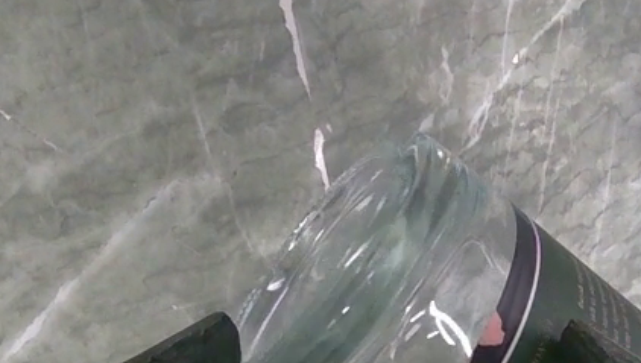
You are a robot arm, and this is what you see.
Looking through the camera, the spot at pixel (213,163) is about 212mm away.
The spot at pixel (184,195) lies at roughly 210mm from the camera.
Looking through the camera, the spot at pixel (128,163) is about 204mm away.
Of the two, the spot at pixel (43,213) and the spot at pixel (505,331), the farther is the spot at pixel (43,213).
